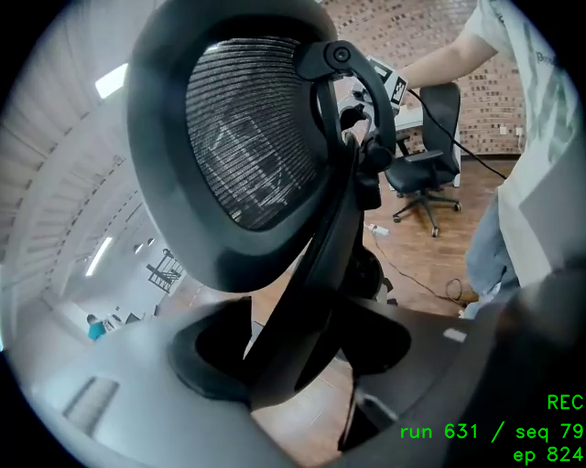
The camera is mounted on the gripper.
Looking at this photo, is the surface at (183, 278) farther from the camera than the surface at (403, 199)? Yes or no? yes
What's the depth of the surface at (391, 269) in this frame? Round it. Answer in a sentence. It's about 92 cm away.
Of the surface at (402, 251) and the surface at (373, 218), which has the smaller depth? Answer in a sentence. It looks like the surface at (402, 251) is nearer.
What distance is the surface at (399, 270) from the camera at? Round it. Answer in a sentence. The depth is 87 cm.
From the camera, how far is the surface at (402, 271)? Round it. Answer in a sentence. It's roughly 85 cm from the lens.
